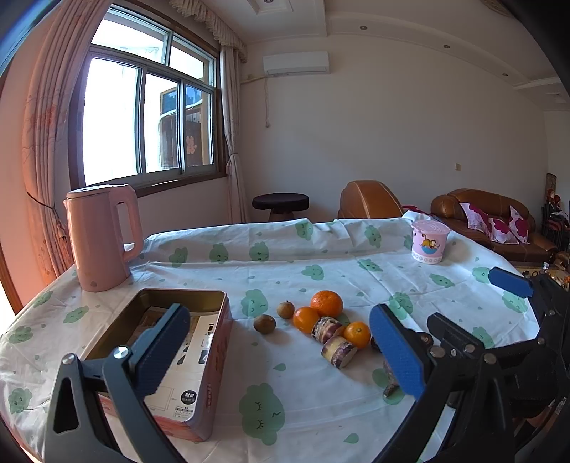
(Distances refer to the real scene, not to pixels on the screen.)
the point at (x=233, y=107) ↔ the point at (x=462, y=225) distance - 273 cm.
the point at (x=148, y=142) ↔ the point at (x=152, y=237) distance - 128 cm.
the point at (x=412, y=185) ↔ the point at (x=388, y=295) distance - 250 cm.
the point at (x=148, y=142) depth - 129 cm.
